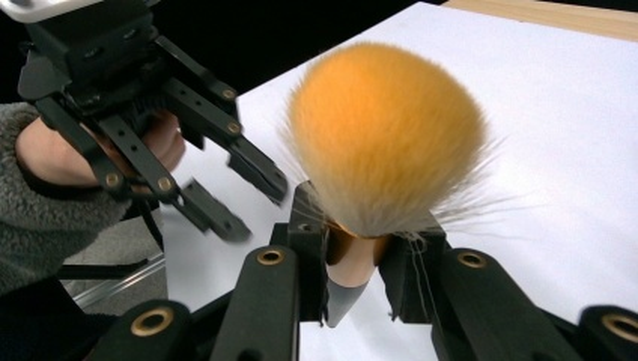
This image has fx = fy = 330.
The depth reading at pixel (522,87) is 32 cm.
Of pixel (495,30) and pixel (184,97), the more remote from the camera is pixel (495,30).
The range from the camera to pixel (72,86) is 16 cm.
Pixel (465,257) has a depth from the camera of 7 cm.
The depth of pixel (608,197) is 22 cm.
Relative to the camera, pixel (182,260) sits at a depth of 31 cm.
